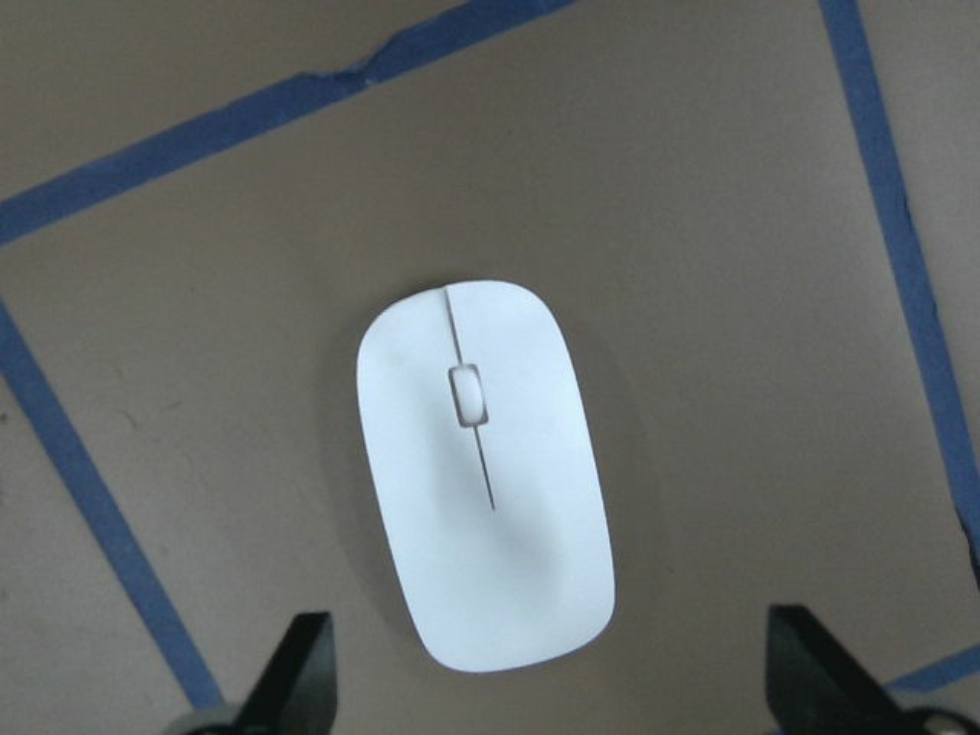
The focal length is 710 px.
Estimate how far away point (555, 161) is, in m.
0.192
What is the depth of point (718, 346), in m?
0.206
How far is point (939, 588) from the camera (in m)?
0.228
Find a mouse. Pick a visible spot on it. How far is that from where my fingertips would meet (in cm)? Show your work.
Where the fingertips would meet: pixel (547, 628), depth ≈ 16.0 cm
Mouse: pixel (478, 443), depth ≈ 18.1 cm
Forward = object depth − fingertip depth = 18.1 − 16.0 = 2.1 cm
Right of the fingertips ≈ -1.6 cm
Down from the fingertips ≈ -3.9 cm
Straight-line distance = √(forward² + right² + down²) = √(2.1² + (-1.6)² + (-3.9)²) = 4.7 cm
